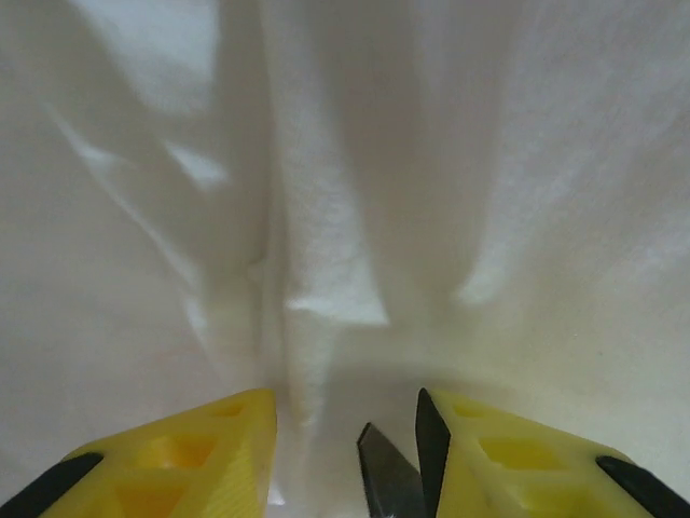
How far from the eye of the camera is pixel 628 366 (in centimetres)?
11.1

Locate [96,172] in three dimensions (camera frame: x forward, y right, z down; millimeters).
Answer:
(92, -54, -19)

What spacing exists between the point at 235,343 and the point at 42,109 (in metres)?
0.07

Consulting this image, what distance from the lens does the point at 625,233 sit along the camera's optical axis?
92 mm

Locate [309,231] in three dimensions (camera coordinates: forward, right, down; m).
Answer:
(0.090, -0.007, -0.006)

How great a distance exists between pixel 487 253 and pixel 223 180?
2.36 inches

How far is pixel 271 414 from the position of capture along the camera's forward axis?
0.09 meters

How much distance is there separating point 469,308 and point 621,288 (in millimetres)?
36

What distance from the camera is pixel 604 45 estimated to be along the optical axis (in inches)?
2.92

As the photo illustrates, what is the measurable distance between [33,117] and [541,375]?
0.438 ft

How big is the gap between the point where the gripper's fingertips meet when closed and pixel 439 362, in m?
0.03

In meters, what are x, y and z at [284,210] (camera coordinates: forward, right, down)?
(0.091, -0.013, -0.010)

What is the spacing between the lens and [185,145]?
88 mm

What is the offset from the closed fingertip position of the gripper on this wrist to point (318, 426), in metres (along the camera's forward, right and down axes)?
(0.021, -0.008, 0.012)

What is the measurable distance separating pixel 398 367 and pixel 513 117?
65 mm

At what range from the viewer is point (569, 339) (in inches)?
4.21

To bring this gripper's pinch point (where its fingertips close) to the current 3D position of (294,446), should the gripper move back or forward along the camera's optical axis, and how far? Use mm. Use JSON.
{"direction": "forward", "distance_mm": 26}

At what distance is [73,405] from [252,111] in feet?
0.37

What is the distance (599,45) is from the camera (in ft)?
0.24

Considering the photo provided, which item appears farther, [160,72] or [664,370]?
[664,370]

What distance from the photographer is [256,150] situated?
8.7 centimetres

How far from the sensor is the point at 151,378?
0.405 feet

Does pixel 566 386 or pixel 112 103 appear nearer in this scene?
pixel 112 103

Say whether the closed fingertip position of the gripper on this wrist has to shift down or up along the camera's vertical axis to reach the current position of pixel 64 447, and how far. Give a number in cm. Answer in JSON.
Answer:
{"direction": "down", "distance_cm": 3.1}
